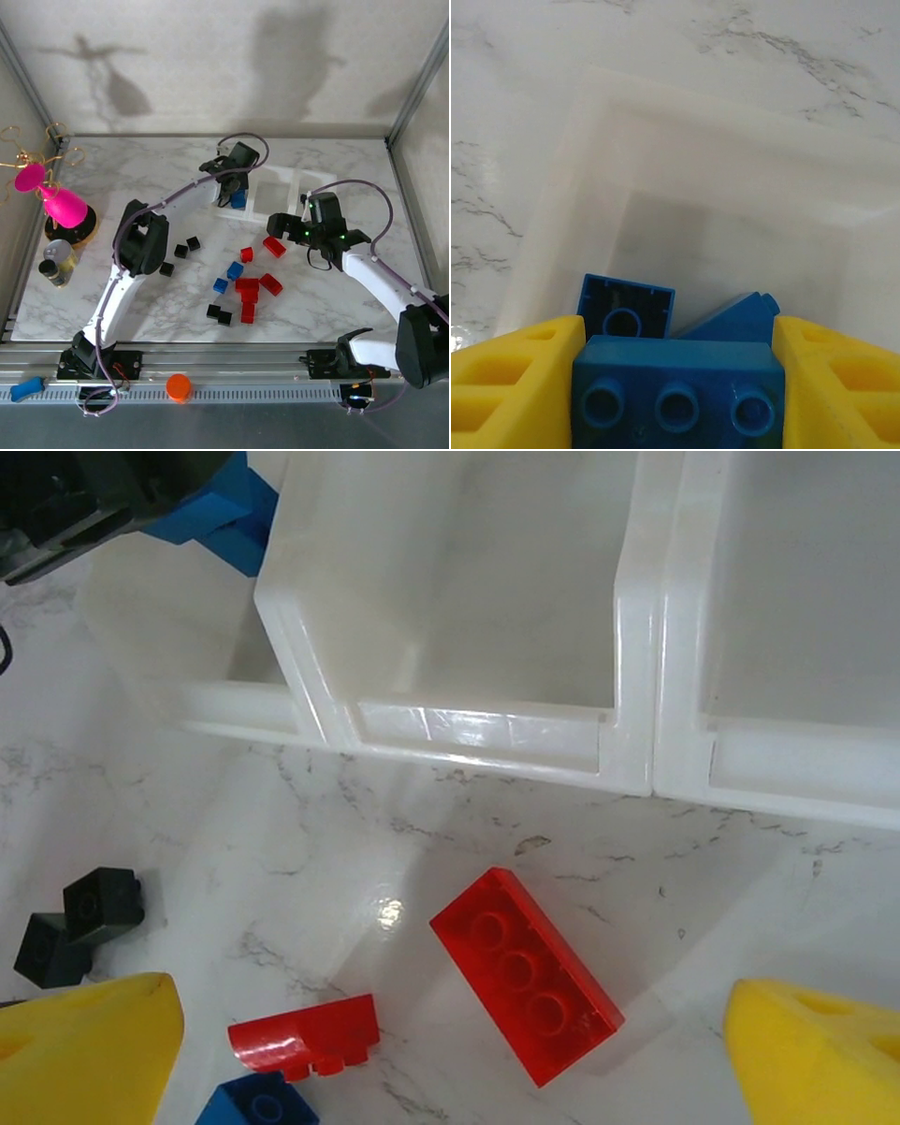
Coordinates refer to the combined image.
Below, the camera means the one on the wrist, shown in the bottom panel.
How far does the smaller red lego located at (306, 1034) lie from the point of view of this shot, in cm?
Looks like 18.7cm.

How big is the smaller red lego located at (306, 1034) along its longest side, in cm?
close to 5.2cm

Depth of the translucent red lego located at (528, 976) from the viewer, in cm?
Somewhere near 18.2cm.

